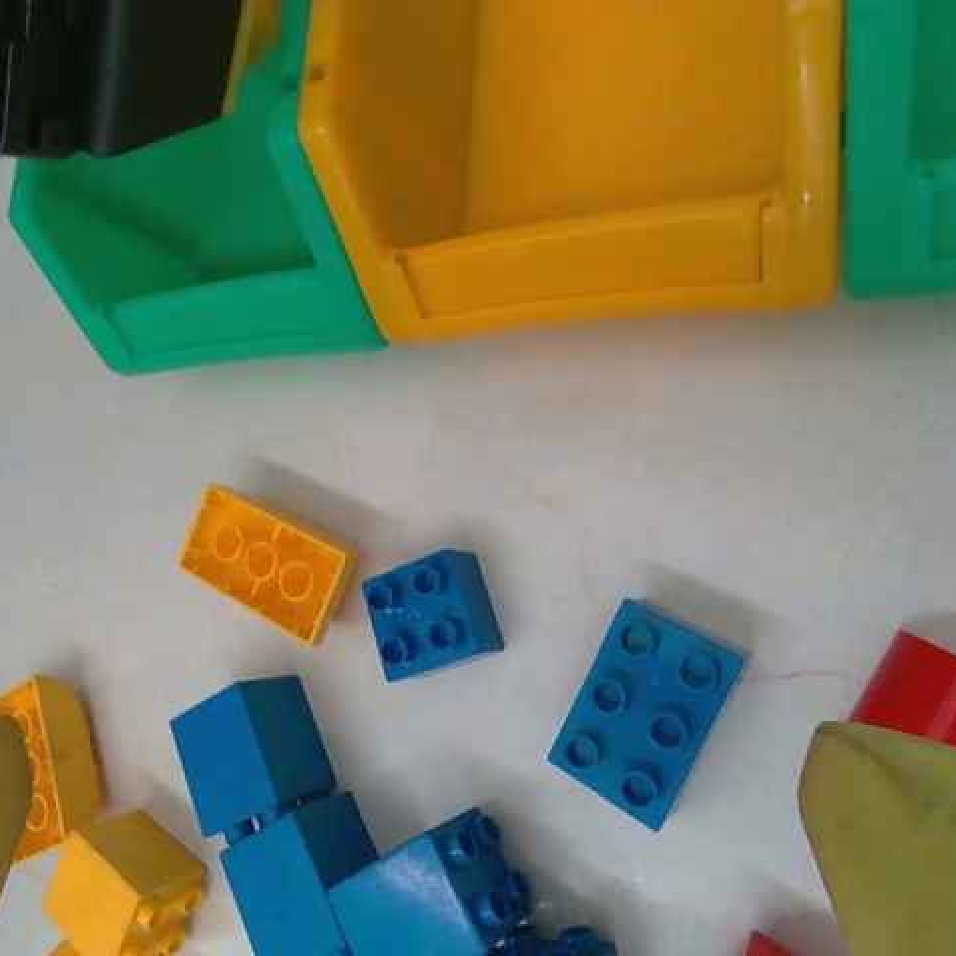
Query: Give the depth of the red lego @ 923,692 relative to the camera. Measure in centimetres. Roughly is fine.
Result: approximately 17 cm
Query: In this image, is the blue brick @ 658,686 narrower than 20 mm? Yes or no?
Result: no
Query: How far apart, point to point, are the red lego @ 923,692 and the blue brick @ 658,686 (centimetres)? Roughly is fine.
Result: approximately 6 cm
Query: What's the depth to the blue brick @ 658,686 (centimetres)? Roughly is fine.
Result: approximately 19 cm
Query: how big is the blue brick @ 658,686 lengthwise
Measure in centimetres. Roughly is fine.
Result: approximately 5 cm
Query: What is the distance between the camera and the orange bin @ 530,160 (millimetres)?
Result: approximately 251 mm
